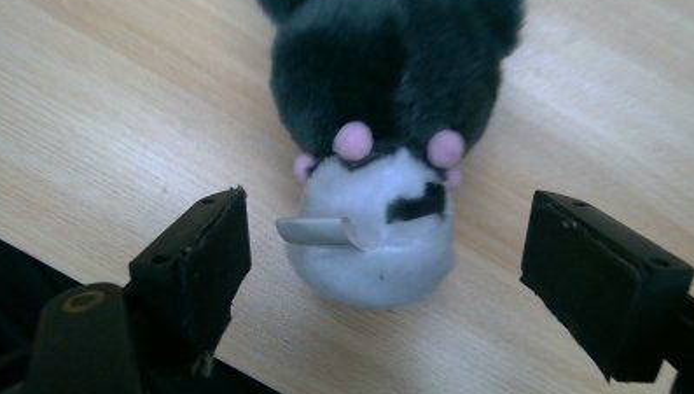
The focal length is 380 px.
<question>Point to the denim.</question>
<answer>I can't see the denim here.</answer>
<question>how far between the small plush toy located at (383, 128) and point (340, 165)</question>
<answer>A straight line from the small plush toy located at (383, 128) to point (340, 165) would be 16 mm long.</answer>
<question>What distance separates point (535, 63) from the camera?</question>
<answer>Point (535, 63) lies at roughly 144 mm from the camera.</answer>
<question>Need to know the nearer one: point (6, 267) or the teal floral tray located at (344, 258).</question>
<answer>This image doesn't seem to have a teal floral tray in it.</answer>
